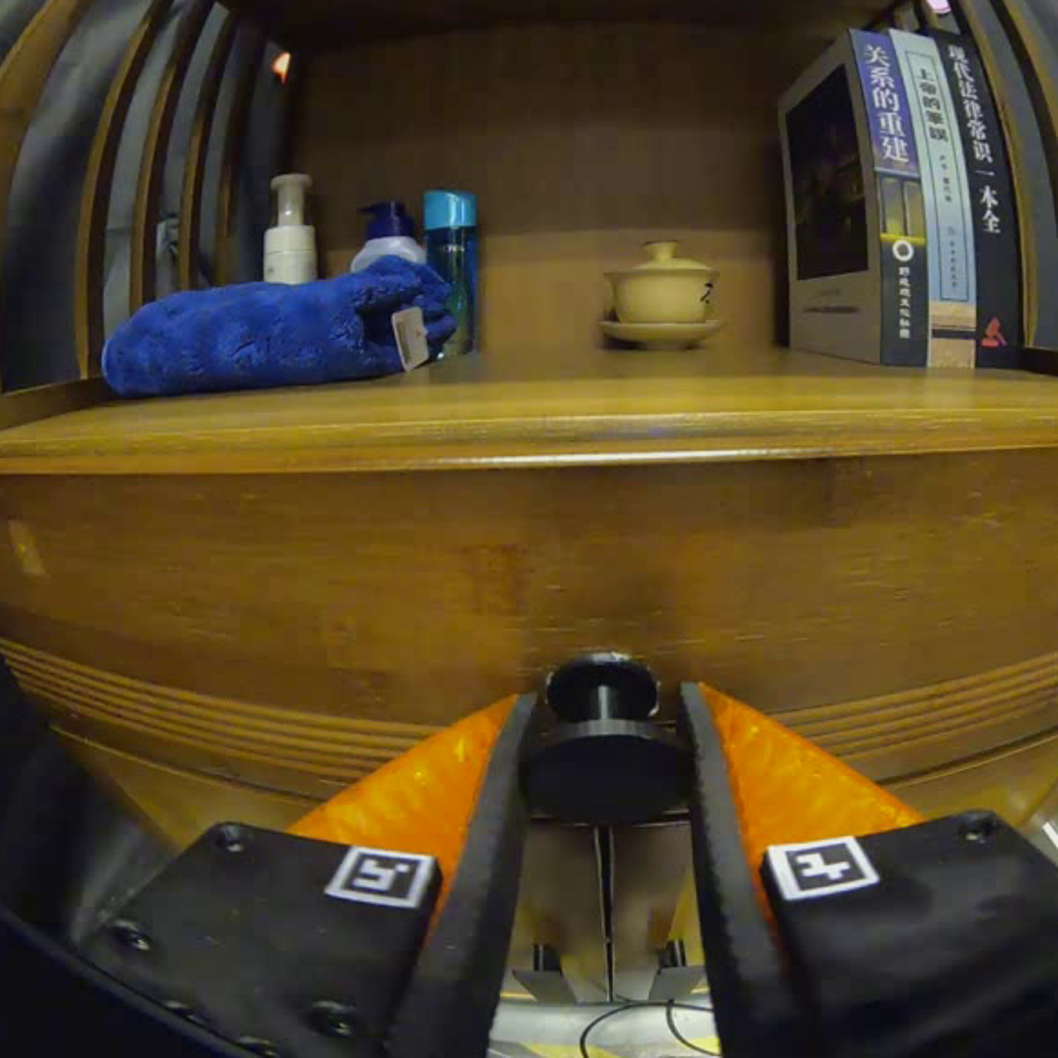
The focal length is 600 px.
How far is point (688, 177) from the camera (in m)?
0.463
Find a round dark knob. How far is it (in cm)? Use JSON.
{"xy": [602, 742], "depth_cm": 11.3}
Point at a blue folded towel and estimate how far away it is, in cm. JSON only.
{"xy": [271, 329], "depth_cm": 23.7}
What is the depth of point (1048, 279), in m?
0.268
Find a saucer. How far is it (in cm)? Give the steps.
Location: (662, 337)
Endpoints: (608, 334), (711, 334)
Size in the image = 711 − 608 = 103 px
True size ≈ 7.5 cm
Distance from the camera = focal length × true size / size in the image = 600 × 7.5 / 103 = 43.7 cm
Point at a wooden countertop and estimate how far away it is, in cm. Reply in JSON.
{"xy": [589, 415], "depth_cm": 15.0}
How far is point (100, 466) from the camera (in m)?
0.133
